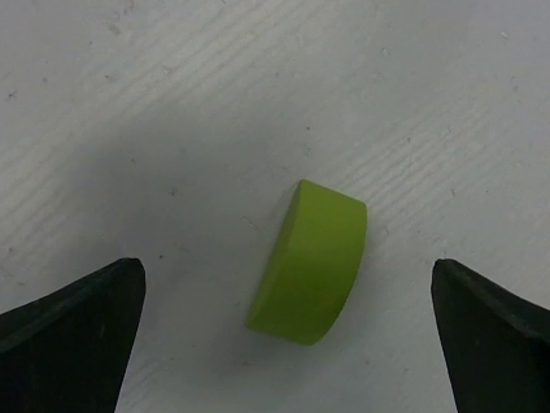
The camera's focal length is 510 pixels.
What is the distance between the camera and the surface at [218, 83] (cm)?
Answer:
16
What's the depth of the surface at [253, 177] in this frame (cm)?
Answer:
17
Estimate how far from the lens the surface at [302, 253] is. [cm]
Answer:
16
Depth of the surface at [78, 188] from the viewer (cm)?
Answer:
16
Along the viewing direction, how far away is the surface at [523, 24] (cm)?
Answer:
17
